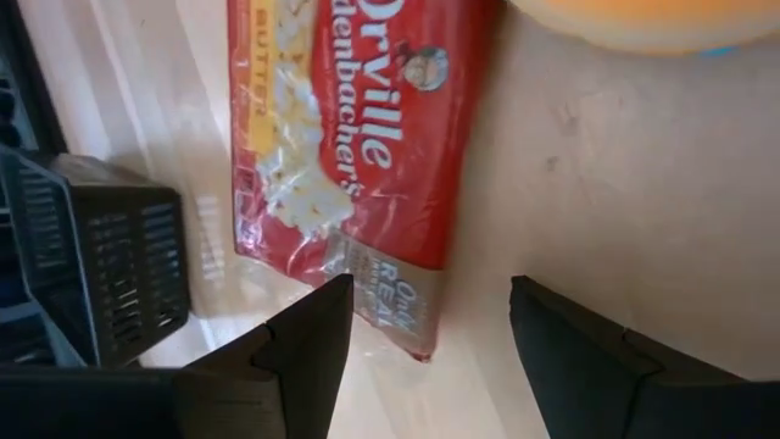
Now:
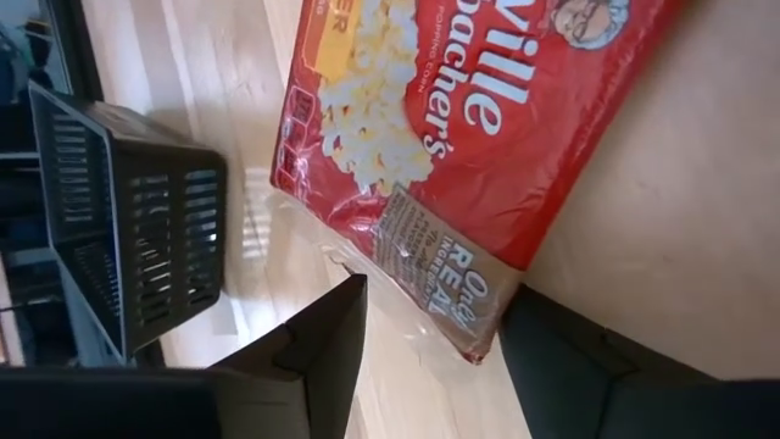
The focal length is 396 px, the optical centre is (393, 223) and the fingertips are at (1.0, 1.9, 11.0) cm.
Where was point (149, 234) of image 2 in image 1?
[114, 268]
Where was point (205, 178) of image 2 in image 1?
[161, 212]
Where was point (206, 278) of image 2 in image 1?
[173, 301]
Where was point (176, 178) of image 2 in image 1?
[134, 215]
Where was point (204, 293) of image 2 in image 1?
[173, 315]
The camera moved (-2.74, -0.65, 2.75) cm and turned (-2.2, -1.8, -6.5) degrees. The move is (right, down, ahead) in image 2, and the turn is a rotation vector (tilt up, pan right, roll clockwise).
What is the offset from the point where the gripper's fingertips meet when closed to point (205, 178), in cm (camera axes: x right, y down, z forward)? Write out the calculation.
In image 1: (161, 212)
Lens distortion: small
Corrected for the turn = (161, 212) rotated by (2.2, 1.8, 6.5) degrees = (180, 172)
Disparity in x = 180 - 205 = -25 px
Pixels from centre = 180 - 393 = -213 px
Depth = (focal length · move right - pixels from centre · move ahead) / disparity = (396 · (-2.74) - (-213) · 2.75) / (-25) = (-1085.04 - (-585.75)) / (-25) = -499.29 / (-25) = 20.0 cm
Right of the camera = (x - centre x) · depth / focal length = (205 - 393) · 20.0 / 396 = -9.5 cm
Down from the camera = (y - centre y) · depth / focal length = (178 - 223) · 20.0 / 396 = -2.3 cm
Offset = (right, down, depth) - fingertips = (-9.5, -2.3, 20.0) - (1.0, 1.9, 11.0) = (-10.5, -4.2, 9.0) cm
Is that point where the fingertips would close? no
